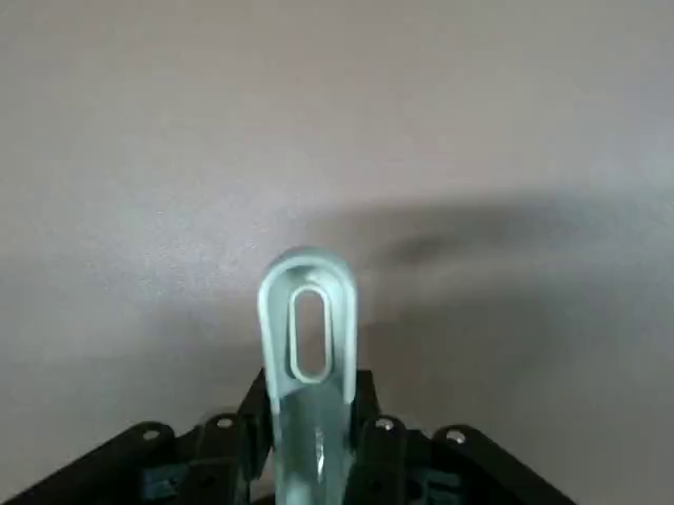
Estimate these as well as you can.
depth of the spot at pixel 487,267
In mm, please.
225 mm
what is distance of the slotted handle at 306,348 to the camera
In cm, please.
22.5 cm
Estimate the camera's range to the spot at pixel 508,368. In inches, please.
8.9 in
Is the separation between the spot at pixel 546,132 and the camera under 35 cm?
yes
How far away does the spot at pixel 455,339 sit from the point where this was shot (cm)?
22.7 cm
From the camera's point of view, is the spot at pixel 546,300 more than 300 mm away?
no
